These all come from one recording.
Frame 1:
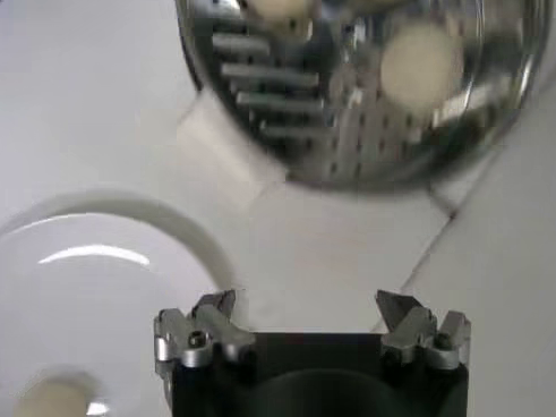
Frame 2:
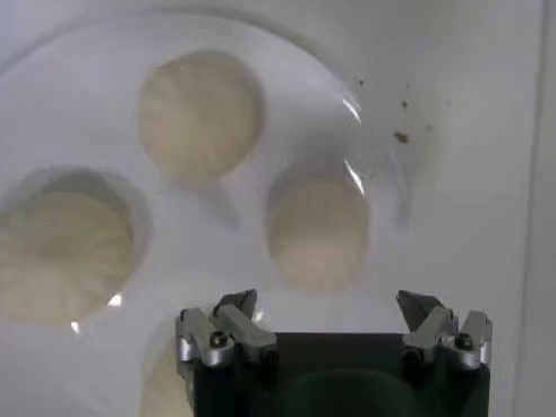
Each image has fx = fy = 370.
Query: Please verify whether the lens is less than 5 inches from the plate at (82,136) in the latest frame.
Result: no
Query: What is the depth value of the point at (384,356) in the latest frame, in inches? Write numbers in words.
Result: six inches
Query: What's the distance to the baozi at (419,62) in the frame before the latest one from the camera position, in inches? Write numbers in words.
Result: twelve inches
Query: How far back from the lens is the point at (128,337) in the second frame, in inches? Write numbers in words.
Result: ten inches
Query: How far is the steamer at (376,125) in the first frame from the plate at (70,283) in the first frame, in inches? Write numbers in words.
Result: fifteen inches
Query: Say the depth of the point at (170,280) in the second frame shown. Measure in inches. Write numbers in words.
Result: ten inches
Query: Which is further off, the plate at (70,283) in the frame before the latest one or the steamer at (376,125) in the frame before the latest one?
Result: the plate
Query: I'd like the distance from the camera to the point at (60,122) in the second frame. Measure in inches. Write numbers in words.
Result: ten inches
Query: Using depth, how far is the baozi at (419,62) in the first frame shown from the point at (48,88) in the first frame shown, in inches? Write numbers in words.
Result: sixteen inches
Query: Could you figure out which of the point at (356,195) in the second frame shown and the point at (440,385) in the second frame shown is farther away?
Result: the point at (356,195) in the second frame shown
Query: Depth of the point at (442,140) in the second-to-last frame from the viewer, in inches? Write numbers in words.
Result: fourteen inches
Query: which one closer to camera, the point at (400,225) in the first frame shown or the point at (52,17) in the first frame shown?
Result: the point at (52,17) in the first frame shown
